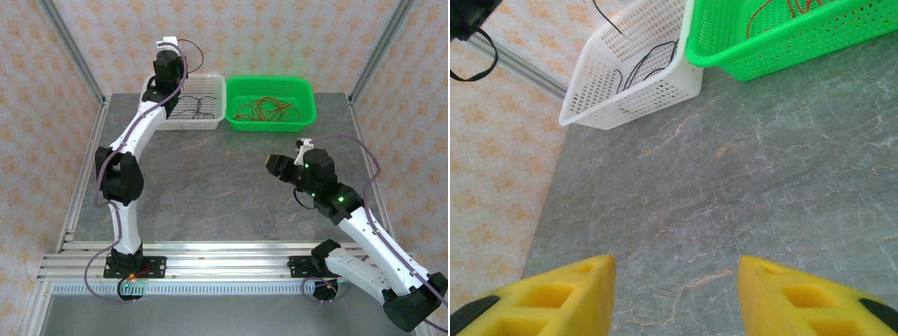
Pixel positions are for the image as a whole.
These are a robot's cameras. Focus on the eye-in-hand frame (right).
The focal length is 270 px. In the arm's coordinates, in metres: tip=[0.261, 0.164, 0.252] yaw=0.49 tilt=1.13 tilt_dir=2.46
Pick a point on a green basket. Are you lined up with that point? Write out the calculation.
Green basket: at (786, 45)
Going straight down, the gripper lands at: (843, 303)
Offset right in the picture ~ 0.030 m (measured in the arm's xy plane; from this camera angle, the point appears left of the landing spot)
Offset up in the picture ~ 0.277 m
Picture right, in the arm's axes = (cos(yaw), sin(yaw)) = (cos(0.49), sin(0.49)) = (0.882, 0.471)
Picture up, in the arm's axes = (-sin(yaw), cos(yaw)) = (-0.471, 0.882)
Move = offset right * picture right + offset up * picture up = 0.030 * (0.882, 0.471) + 0.277 * (-0.471, 0.882) = (-0.104, 0.258) m
Goal = tip + move = (0.261, 0.164) + (-0.104, 0.258) = (0.157, 0.422) m
Distance to move = sqrt((-0.104)**2 + 0.258**2) = 0.278 m
Lined up (within 0.02 m)? 0.278 >= 0.02, so no
